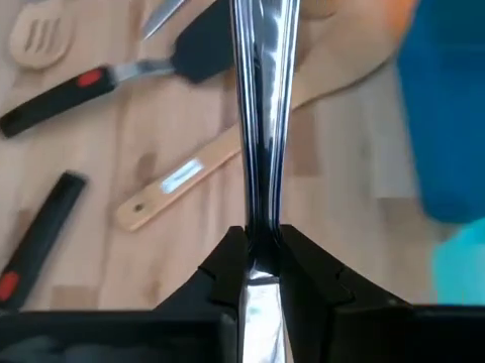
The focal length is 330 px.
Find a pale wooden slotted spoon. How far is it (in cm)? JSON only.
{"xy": [43, 26], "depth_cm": 35.0}
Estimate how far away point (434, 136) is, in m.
0.244
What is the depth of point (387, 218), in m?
0.261
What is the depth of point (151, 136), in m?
0.301
